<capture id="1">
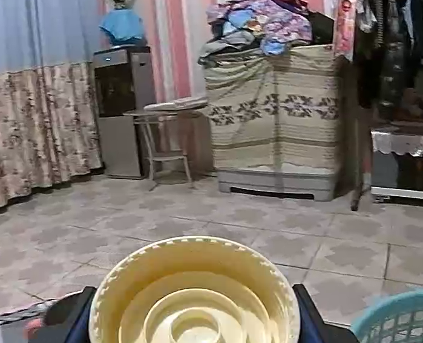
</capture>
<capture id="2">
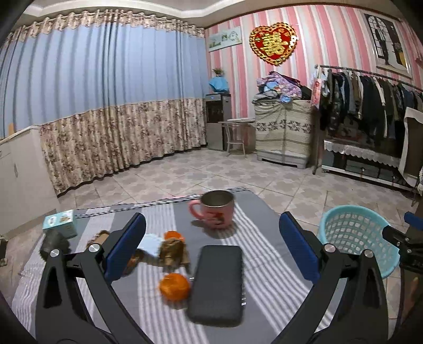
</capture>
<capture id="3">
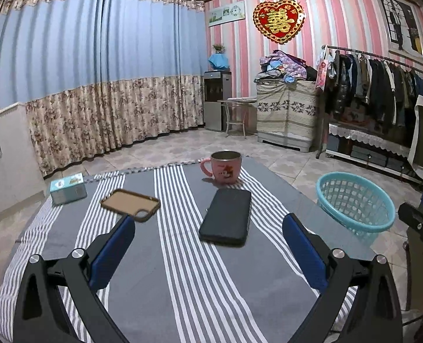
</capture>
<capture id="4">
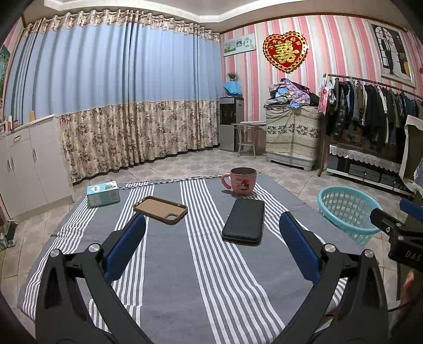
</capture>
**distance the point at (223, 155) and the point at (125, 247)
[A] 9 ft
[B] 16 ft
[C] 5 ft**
[A]

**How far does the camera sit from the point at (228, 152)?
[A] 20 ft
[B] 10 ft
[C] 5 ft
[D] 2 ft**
[B]

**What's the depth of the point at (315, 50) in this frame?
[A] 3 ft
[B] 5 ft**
[B]

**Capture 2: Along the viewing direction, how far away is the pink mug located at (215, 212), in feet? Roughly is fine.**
1 ft

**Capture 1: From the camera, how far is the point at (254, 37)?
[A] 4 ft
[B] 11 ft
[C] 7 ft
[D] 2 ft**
[C]

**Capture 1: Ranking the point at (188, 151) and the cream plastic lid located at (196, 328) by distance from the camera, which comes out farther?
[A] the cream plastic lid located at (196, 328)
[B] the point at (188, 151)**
[B]

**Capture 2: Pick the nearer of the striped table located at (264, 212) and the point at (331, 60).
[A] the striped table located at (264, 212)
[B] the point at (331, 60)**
[A]

